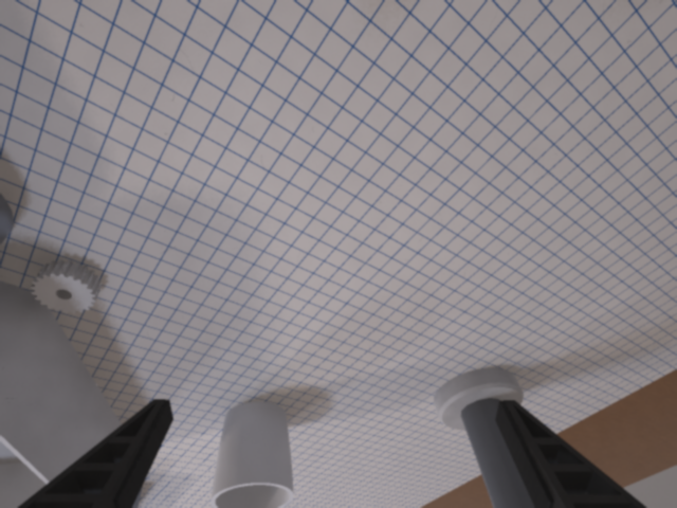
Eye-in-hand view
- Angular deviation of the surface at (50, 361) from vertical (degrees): 0 degrees
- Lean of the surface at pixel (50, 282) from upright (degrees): 90 degrees
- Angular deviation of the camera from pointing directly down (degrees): 41 degrees
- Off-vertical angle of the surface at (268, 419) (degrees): 6 degrees
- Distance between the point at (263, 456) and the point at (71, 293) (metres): 0.207m
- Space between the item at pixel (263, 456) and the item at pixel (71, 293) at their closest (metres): 0.176m
